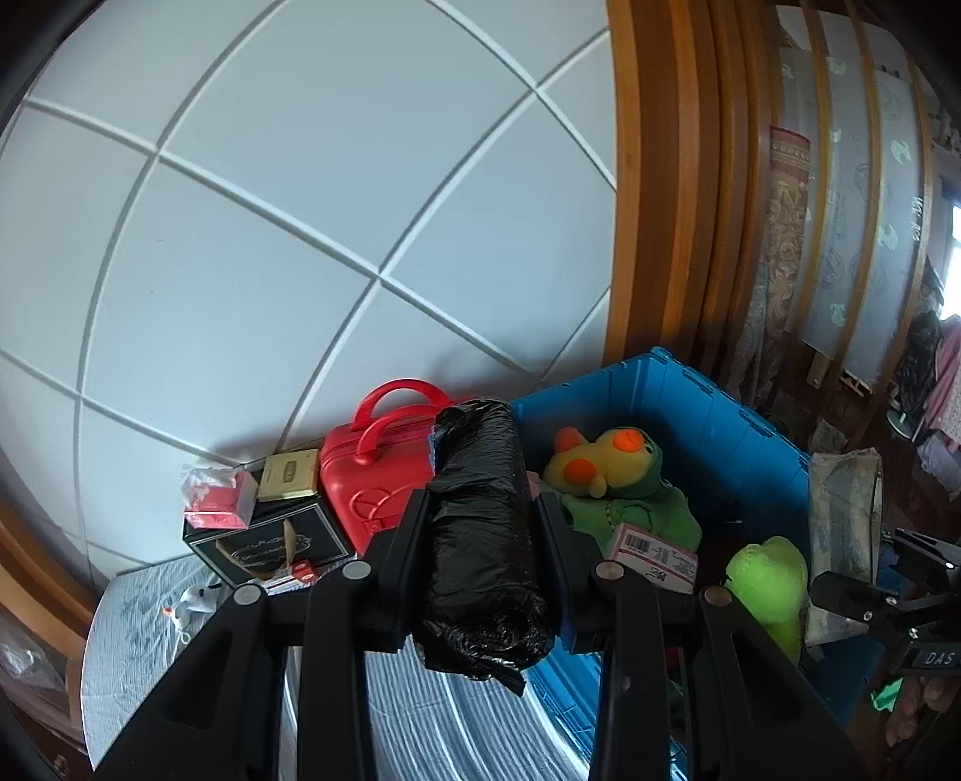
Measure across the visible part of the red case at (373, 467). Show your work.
Actual size ~ 24.8 cm
Edges: (333, 508), (446, 396)
Size in the image = sqrt((446 - 333)**2 + (508 - 396)**2) = 159 px
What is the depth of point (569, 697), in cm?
23.6
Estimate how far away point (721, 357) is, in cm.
86.8
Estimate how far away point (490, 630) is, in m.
0.08
